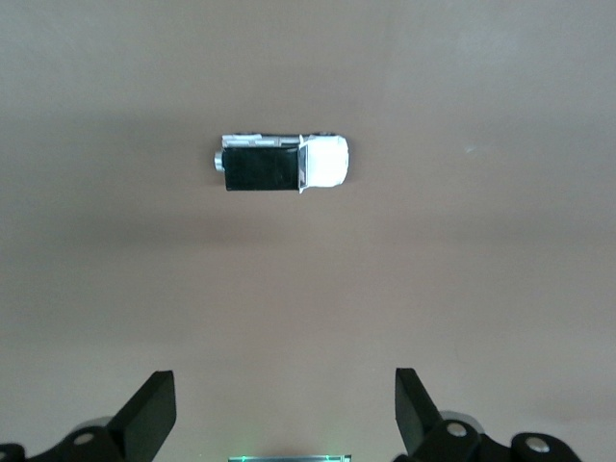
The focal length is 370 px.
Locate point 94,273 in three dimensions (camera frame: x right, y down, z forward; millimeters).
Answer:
(-257, 46, 440)

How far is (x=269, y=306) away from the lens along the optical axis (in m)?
0.471

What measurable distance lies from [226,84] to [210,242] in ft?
0.569

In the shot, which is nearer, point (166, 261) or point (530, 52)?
point (530, 52)

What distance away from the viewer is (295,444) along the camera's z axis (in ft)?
1.898

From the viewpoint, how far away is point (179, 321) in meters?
0.474

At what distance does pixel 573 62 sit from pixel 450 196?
0.173 meters

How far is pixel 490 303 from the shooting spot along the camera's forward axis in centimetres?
48.4

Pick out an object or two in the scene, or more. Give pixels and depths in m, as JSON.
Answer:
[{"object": "jeep", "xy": [280, 165], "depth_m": 0.351}]

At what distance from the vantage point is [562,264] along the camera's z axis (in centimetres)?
46.4

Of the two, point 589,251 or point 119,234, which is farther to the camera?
point 589,251

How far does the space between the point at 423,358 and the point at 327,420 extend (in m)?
0.175

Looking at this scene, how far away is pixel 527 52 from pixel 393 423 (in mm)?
520

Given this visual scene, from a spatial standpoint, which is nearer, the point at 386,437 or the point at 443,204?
the point at 443,204

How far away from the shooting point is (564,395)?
22.06 inches

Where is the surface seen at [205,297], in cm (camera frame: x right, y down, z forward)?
(-13.1, 7.8, 46.2)

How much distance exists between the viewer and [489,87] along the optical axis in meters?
0.374

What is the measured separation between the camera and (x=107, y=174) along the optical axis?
39.3 centimetres
